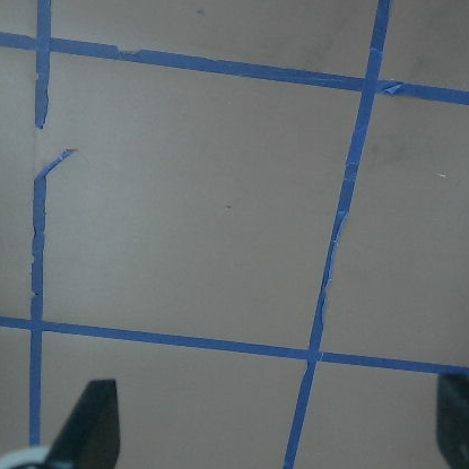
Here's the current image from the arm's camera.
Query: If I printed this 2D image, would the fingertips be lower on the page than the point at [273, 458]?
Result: no
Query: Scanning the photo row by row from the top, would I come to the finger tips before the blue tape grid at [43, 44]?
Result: no
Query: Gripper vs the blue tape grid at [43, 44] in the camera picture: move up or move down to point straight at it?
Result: up
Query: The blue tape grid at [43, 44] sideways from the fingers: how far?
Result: left by 15.3 cm
